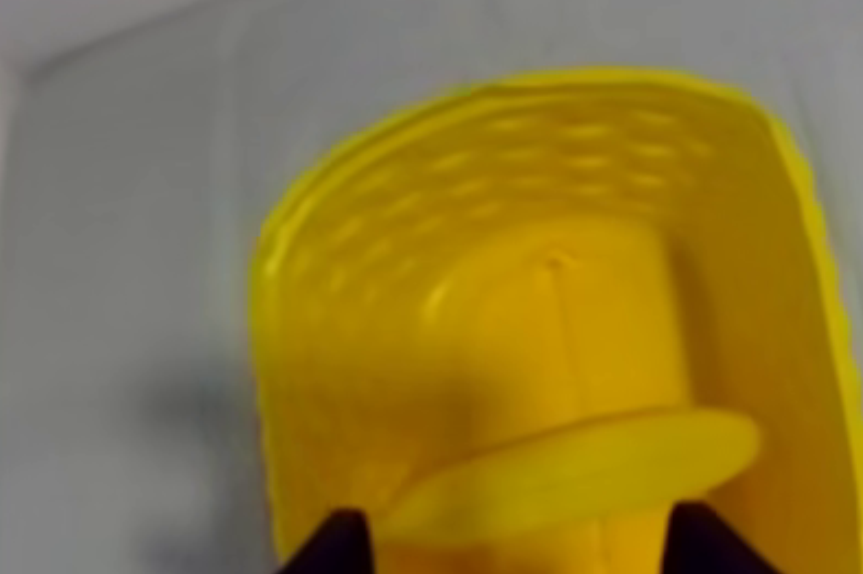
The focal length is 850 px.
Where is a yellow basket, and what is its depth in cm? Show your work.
Pixel: (778, 263)
Endpoints: (263, 452), (859, 378)
Apparent size = √((859 - 263)² + (452 - 378)²) = 601 px
Actual size ≈ 18.5 cm
Distance = focal length · actual size / apparent size = 850 · 18.5 / 601 = 26.2 cm
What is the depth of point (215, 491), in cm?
39.5
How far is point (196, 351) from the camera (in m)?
0.409
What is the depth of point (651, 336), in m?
0.351
